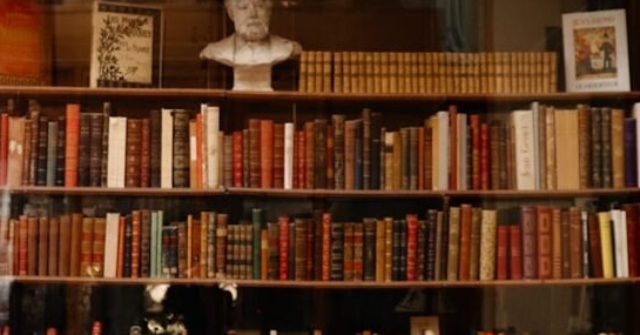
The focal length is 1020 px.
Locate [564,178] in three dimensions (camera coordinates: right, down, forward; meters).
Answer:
(0.94, 0.04, 4.08)

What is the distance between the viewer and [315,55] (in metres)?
4.09

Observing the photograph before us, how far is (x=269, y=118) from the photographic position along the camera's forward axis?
13.2 feet

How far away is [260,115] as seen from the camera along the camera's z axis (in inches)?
158

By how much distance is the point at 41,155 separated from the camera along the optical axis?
391cm

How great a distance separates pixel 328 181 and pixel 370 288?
45cm

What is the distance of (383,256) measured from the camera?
4.00 metres

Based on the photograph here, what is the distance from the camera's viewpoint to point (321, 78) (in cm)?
407

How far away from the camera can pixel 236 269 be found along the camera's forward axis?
155 inches

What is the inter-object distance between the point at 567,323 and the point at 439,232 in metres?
0.62

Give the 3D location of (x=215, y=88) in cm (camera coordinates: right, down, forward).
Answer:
(-42, -31, 405)

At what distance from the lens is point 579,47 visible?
13.6 ft

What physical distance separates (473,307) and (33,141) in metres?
1.84

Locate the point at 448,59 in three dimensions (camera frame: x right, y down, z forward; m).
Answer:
(0.50, -0.43, 4.12)

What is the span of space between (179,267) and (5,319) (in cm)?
71

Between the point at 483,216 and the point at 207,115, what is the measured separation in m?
1.14

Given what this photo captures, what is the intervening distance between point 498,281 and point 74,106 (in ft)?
5.88

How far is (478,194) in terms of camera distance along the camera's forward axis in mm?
4038
